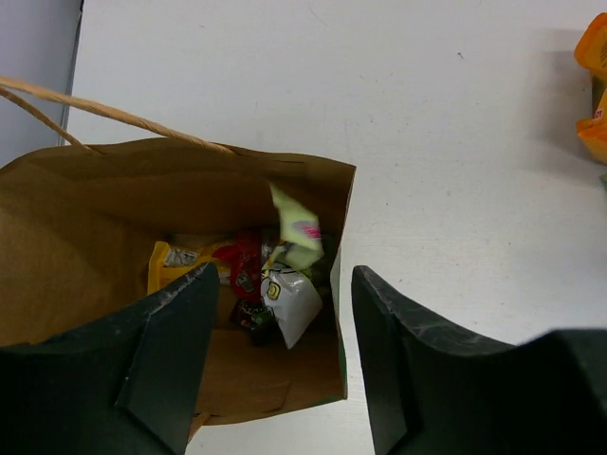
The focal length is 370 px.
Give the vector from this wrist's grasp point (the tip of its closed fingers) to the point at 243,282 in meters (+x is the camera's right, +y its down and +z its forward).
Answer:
(-0.051, 0.039, 0.250)

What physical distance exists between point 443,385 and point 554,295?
17.72 inches

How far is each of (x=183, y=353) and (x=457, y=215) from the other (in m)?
0.398

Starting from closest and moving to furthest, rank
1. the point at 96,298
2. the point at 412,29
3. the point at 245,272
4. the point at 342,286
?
1. the point at 96,298
2. the point at 245,272
3. the point at 342,286
4. the point at 412,29

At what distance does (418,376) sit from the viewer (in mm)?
69

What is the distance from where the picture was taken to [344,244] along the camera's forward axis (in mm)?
441

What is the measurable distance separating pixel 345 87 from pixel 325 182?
314mm

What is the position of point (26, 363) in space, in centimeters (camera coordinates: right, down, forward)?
(-3.5, 1.7, 4.8)

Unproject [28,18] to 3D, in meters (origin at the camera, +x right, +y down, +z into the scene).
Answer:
(-0.346, -0.275, 0.477)

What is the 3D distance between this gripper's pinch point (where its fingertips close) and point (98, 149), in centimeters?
12.6

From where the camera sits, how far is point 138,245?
389 mm

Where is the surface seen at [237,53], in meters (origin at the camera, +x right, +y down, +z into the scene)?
(-0.077, -0.233, 0.486)

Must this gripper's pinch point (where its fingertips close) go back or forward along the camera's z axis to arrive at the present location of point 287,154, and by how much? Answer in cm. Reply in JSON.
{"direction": "forward", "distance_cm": 3.4}

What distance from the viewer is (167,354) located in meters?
0.097

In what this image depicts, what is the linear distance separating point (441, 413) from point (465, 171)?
0.433 metres

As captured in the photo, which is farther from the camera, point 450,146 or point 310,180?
point 450,146

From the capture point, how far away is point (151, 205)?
30.6 centimetres

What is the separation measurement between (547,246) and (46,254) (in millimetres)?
489

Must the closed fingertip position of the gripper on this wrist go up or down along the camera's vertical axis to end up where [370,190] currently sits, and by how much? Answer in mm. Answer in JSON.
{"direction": "up", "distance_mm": 66}

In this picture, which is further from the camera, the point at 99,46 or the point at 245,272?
the point at 99,46

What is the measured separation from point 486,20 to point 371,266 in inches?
13.63

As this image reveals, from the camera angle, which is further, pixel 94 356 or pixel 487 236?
pixel 487 236

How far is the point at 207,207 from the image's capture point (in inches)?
12.60

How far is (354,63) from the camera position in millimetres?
472

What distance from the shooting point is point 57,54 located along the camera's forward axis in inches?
20.72

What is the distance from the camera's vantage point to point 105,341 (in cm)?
7.2

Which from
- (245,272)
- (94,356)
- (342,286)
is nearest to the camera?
(94,356)
